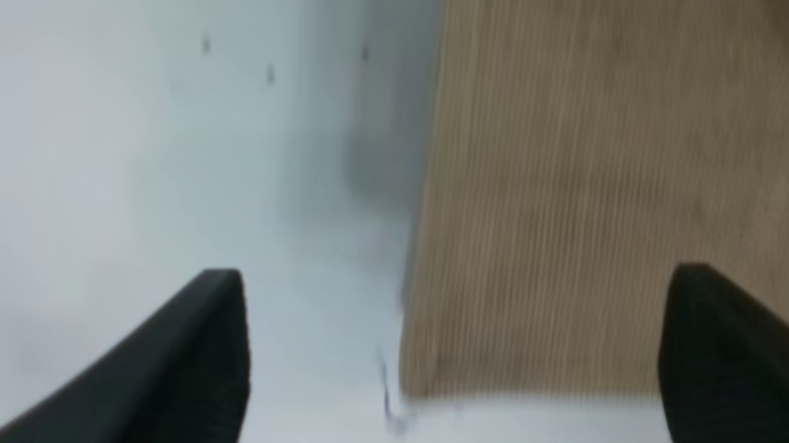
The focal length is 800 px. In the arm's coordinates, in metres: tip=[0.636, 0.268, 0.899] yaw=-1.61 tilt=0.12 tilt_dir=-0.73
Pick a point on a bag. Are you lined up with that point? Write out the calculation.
Bag: pixel (627, 96)
Where the gripper would land: (404, 77)
Gap right in the image ~ 0.067 m
Gap up in the image ~ 0.001 m
Image right, in the arm's axes = (cos(yaw), sin(yaw)) = (cos(-1.61), sin(-1.61)) = (-0.039, -0.999)
Image up, in the arm's axes = (-sin(yaw), cos(yaw)) = (0.999, -0.039)
Move = gap right * image right + gap up * image up = 0.067 * (-0.039, -0.999) + 0.001 * (0.999, -0.039) = (-0.002, -0.067) m
Goal = tip + move = (0.636, 0.268) + (-0.002, -0.067) = (0.634, 0.201) m
Length of the move = sqrt((-0.002)**2 + (-0.067)**2) = 0.067 m
Lined up (within 0.02 m)? 0.067 >= 0.02, so no
